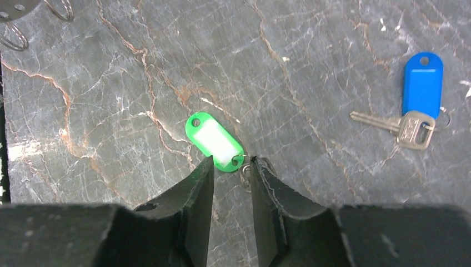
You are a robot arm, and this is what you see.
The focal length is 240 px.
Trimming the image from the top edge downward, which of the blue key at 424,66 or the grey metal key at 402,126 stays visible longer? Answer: the grey metal key
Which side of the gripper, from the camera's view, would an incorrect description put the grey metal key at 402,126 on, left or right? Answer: left
